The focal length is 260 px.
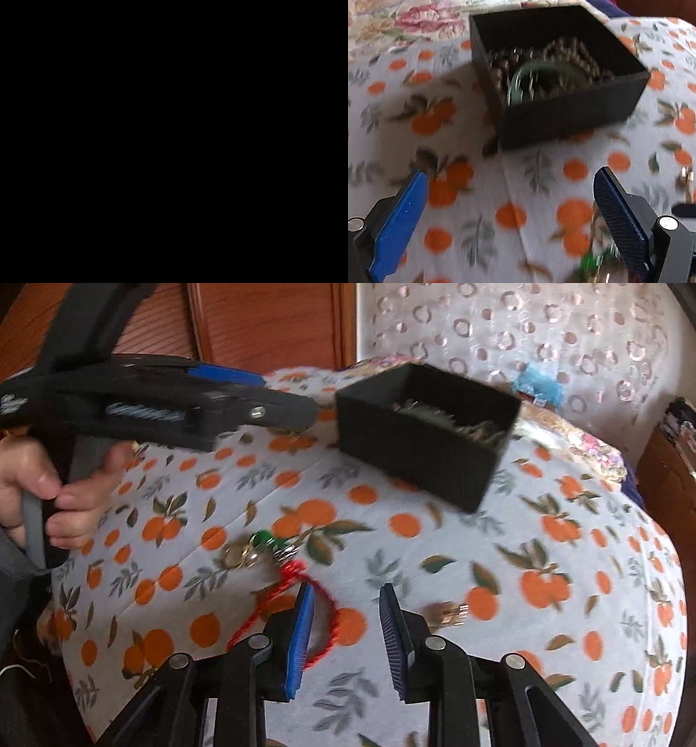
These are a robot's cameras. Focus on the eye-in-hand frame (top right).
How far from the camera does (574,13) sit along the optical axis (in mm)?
256

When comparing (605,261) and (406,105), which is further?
(406,105)

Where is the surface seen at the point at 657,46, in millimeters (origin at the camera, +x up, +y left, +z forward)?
(130, -199, 318)

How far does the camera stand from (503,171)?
19.7 centimetres

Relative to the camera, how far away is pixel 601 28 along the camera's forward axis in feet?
0.766

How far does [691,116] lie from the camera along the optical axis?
0.243 metres

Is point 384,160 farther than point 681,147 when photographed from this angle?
No

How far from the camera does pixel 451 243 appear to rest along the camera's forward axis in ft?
0.530

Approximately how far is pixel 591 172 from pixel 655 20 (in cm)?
33.0

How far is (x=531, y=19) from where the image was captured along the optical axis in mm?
248

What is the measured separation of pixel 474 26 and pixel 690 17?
4.709 feet

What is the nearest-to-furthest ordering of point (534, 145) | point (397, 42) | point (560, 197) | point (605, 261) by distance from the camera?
1. point (605, 261)
2. point (560, 197)
3. point (534, 145)
4. point (397, 42)

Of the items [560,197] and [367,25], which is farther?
[367,25]

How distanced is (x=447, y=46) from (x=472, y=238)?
224 millimetres

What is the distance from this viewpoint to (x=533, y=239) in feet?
0.550

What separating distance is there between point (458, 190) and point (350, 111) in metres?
0.146

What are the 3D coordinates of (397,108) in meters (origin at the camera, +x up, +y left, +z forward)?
(0.029, 0.120, 0.225)

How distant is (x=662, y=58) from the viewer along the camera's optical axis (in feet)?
0.989

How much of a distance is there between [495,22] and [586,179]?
0.566ft

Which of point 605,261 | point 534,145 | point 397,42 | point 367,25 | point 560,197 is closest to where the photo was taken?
point 605,261

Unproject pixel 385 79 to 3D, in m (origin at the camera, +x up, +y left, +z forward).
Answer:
(0.064, 0.149, 0.247)

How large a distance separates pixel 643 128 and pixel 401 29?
91.9cm

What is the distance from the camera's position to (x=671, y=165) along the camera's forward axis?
20.5 centimetres
